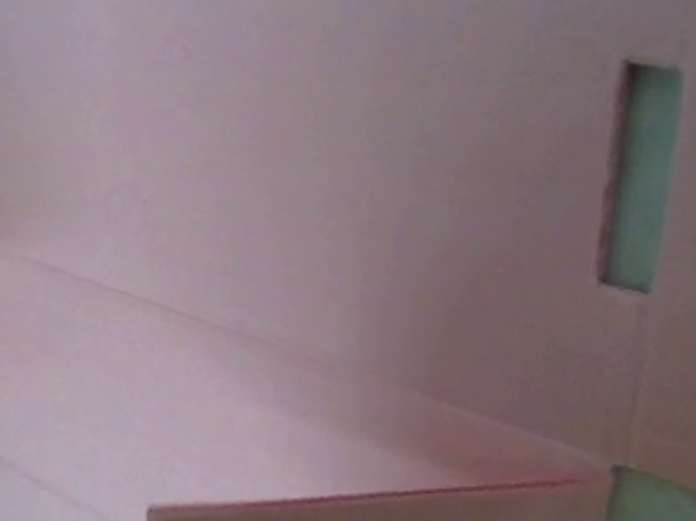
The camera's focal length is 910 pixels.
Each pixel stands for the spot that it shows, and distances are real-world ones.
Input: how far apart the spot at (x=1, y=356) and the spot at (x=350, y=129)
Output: 8.6 centimeters
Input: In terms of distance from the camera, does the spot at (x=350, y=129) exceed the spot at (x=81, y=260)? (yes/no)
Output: no
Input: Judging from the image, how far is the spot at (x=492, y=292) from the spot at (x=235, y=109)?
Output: 3.7 centimeters
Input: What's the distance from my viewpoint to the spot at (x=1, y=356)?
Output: 15.2 centimeters
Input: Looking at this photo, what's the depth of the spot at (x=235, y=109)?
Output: 10.6 centimeters
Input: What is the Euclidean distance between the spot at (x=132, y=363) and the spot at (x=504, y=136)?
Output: 6.9 centimeters
